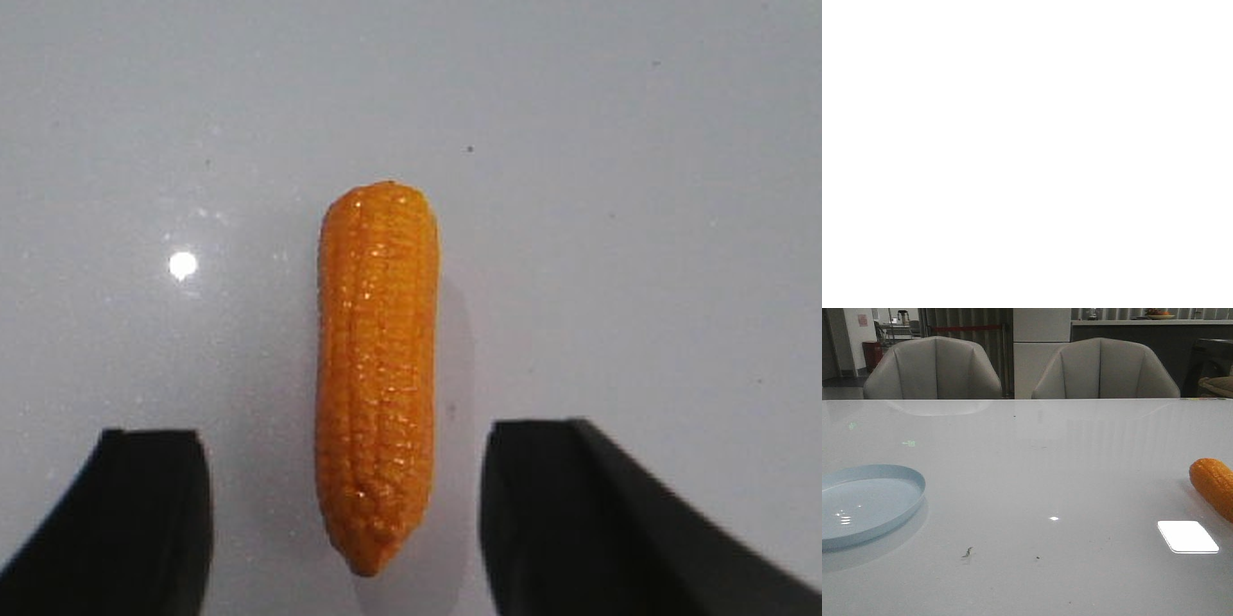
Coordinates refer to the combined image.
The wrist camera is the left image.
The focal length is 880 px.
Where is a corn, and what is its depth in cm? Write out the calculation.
Position in the image: (381, 373)
Edge pixels: (372, 575), (381, 183)
Size in pixels = √((381 - 372)² + (575 - 183)²) = 392 px
Actual size ≈ 12.7 cm
Depth = focal length · actual size / size in pixels = 880 · 12.7 / 392 = 28.5 cm
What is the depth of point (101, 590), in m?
0.085
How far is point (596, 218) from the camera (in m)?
0.352
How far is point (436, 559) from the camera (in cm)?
29.1
